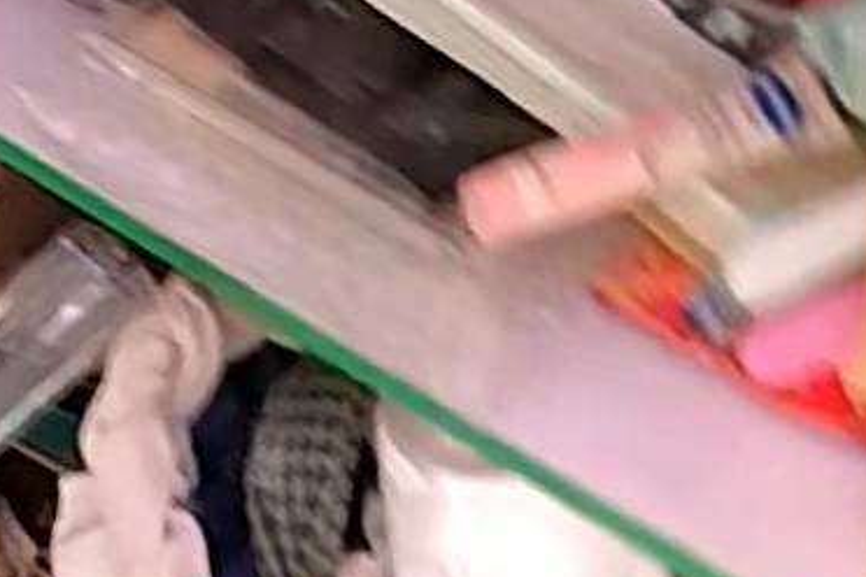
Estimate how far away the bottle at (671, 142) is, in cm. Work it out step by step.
Edge pixels: (457, 218), (827, 95)
Physical size ≈ 12.4 cm
Size in the image = √((827 − 457)² + (218 − 95)²) = 390 px
Focal length ≈ 1480 px
Distance from the camera = focal length × physical size / size in the image = 1480 × 12.4 / 390 = 47.1 cm
